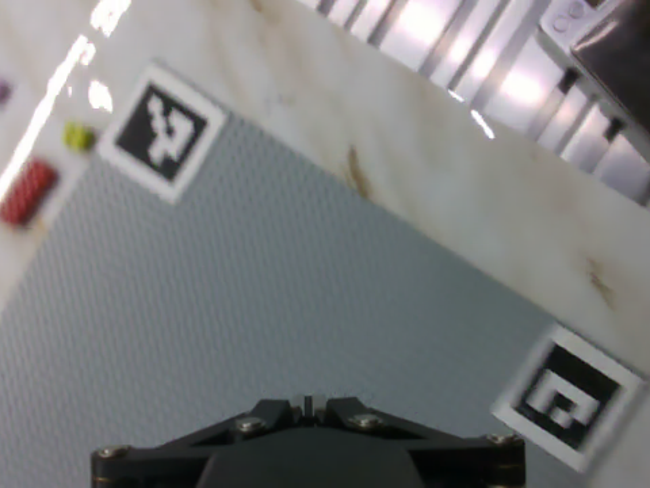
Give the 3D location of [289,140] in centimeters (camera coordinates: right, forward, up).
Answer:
(-2.4, 40.8, 6.9)

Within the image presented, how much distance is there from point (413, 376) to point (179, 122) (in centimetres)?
22.9

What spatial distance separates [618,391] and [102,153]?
0.371 metres

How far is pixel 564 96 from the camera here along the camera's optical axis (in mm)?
396

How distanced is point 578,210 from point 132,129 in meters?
0.299

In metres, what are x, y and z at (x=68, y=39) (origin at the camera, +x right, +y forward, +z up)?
(-0.177, 0.421, 0.141)

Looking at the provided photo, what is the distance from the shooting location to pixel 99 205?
418 millimetres

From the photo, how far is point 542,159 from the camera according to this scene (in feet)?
1.295

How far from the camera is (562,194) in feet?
1.290

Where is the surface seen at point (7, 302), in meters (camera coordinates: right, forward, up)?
(-0.220, 0.425, -0.041)

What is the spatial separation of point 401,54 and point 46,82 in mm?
244

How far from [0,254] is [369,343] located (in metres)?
0.262

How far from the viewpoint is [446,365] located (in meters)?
0.397

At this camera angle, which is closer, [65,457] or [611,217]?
[611,217]

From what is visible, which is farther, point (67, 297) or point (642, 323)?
point (67, 297)

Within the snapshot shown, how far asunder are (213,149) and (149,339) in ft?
0.444

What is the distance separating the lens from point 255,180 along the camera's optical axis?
40.9cm

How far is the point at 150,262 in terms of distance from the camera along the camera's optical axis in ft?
1.362

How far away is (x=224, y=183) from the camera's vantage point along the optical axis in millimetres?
411

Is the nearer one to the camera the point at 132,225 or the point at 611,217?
the point at 611,217

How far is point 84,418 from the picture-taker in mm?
419
